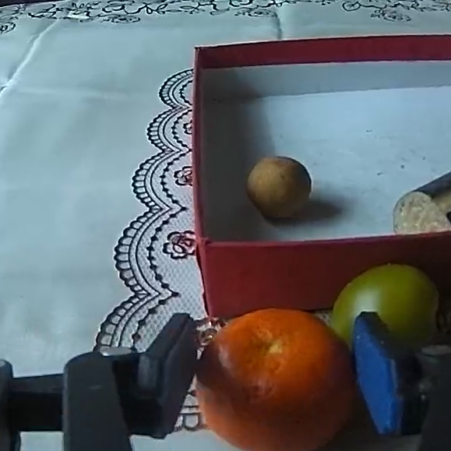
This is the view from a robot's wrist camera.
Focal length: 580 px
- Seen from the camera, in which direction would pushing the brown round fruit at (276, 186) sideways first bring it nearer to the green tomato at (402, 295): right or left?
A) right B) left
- A) right
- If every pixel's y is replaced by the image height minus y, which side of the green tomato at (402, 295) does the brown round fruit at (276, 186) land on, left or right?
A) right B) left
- B) left
